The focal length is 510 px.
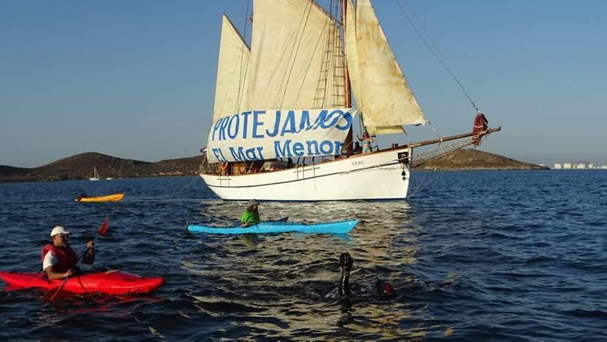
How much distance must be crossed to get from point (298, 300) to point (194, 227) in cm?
1407

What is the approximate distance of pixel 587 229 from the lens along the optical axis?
25594 mm

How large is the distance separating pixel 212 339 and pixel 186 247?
1190cm

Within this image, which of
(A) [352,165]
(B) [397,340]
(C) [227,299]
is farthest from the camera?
(A) [352,165]

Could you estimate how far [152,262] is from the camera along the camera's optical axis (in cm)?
1870

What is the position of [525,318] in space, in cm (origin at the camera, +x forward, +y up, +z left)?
(1136, -326, -493)

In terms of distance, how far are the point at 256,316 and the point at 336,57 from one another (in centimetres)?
3491

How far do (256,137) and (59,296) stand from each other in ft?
106

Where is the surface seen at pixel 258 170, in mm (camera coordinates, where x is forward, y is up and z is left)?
(47062, 63, 4148)

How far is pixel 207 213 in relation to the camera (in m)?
37.1

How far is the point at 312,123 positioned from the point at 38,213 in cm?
2305

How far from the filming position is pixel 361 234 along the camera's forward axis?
2358cm

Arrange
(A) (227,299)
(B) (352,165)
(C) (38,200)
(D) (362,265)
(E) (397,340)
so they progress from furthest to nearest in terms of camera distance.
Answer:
1. (C) (38,200)
2. (B) (352,165)
3. (D) (362,265)
4. (A) (227,299)
5. (E) (397,340)

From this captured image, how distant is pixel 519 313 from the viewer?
38.4ft

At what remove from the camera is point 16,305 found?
1334 centimetres

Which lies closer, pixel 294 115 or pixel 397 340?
pixel 397 340

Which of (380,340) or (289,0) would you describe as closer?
(380,340)

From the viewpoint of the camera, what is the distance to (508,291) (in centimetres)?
1366

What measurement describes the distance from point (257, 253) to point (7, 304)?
8.79 m

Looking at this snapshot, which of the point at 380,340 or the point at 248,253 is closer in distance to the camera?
the point at 380,340

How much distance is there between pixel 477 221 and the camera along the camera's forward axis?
95.0ft

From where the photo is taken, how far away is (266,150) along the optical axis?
44875mm

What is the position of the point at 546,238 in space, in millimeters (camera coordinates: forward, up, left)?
(22922, -2992, -10874)
